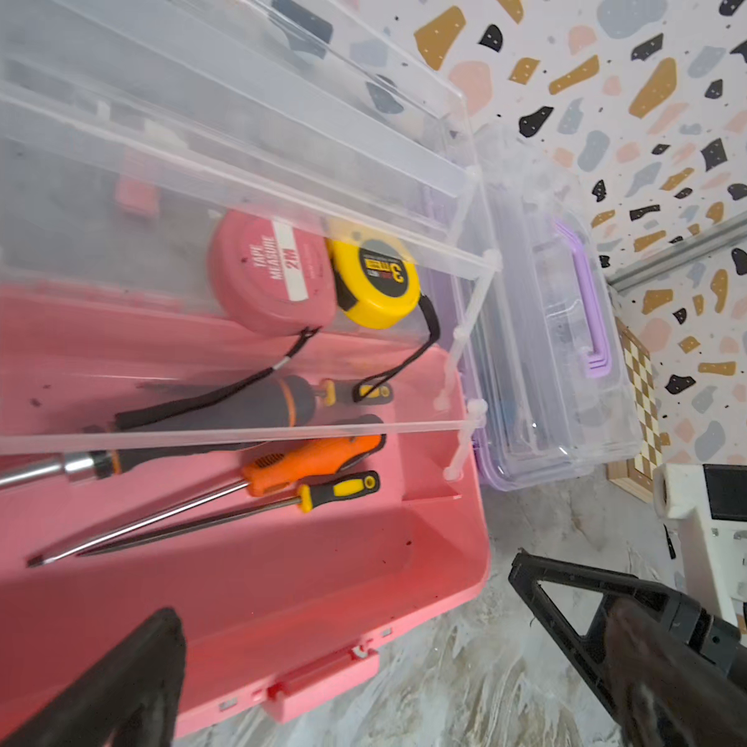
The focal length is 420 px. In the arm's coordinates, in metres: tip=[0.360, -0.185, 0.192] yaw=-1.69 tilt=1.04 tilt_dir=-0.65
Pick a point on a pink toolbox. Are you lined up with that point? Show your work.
Pink toolbox: at (258, 614)
Going straight down, the gripper lands at: (175, 592)
Gap right in the picture ~ 0.046 m
Gap up in the picture ~ -0.013 m
Picture right, in the arm's axes = (cos(yaw), sin(yaw)) = (cos(-1.69), sin(-1.69)) = (-0.119, -0.993)
Picture up, in the arm's axes = (-sin(yaw), cos(yaw)) = (0.993, -0.119)
Move = gap right * picture right + gap up * picture up = 0.046 * (-0.119, -0.993) + (-0.013) * (0.993, -0.119) = (-0.018, -0.044) m
Goal = tip + move = (0.360, -0.185) + (-0.018, -0.044) = (0.342, -0.229) m
Length of the move = sqrt((-0.018)**2 + (-0.044)**2) = 0.048 m
Lined up (within 0.02 m)? 0.048 >= 0.02, so no
